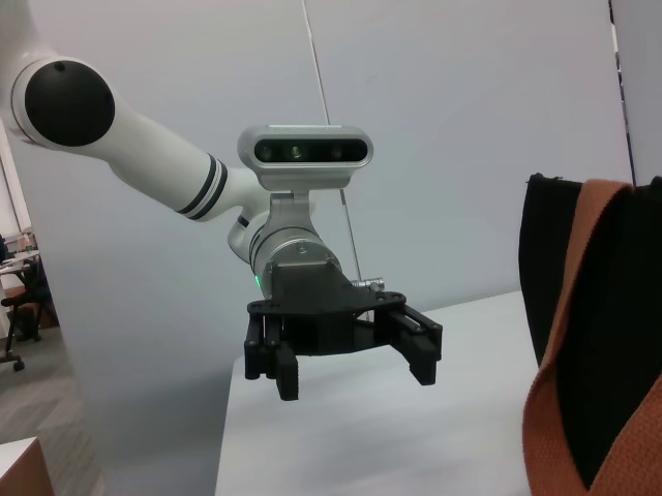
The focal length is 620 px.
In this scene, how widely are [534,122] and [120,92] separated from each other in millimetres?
533

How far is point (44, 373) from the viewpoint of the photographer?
3.48 meters

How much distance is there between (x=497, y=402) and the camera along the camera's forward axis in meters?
0.53

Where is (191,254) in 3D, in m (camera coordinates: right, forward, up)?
(-0.190, 0.816, -0.007)

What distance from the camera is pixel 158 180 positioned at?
52.0 centimetres

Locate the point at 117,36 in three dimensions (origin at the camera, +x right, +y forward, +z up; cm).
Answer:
(-26.6, 76.3, 25.7)

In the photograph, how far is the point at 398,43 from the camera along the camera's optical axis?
803 millimetres

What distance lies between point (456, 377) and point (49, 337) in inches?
171.92

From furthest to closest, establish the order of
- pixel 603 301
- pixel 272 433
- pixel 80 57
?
pixel 80 57 → pixel 272 433 → pixel 603 301

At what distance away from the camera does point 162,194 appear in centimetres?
53.3

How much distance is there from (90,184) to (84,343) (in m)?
0.21

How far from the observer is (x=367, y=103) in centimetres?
81.0

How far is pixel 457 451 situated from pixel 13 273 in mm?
4479

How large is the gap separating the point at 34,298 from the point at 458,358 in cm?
428.2

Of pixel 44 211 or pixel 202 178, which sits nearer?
pixel 202 178

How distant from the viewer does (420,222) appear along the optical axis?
845 mm

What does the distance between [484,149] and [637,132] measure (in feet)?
0.66

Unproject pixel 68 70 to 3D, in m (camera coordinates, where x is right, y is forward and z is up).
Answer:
(-0.185, 0.435, 0.123)

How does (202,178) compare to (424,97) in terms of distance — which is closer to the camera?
(202,178)

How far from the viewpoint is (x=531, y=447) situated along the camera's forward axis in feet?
1.03

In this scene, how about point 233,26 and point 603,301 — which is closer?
point 603,301

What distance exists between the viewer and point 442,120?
32.51 inches

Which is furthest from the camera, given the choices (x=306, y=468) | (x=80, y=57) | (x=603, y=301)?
(x=80, y=57)
